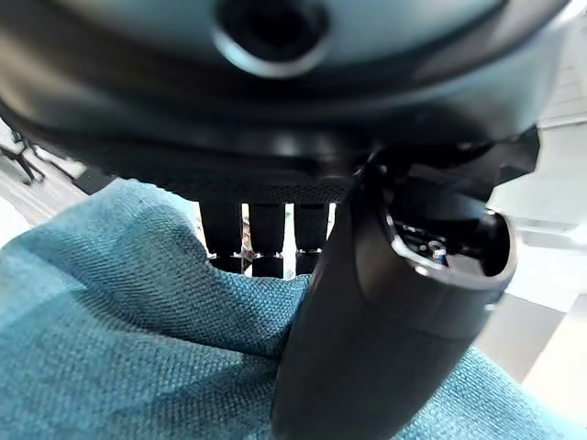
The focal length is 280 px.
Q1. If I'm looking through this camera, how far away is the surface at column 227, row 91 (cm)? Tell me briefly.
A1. About 5.5 cm from the camera.

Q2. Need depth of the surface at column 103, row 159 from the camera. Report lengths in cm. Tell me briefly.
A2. Depth: 6.6 cm.

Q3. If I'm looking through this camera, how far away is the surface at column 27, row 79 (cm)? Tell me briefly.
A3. Estimated at 5.1 cm.

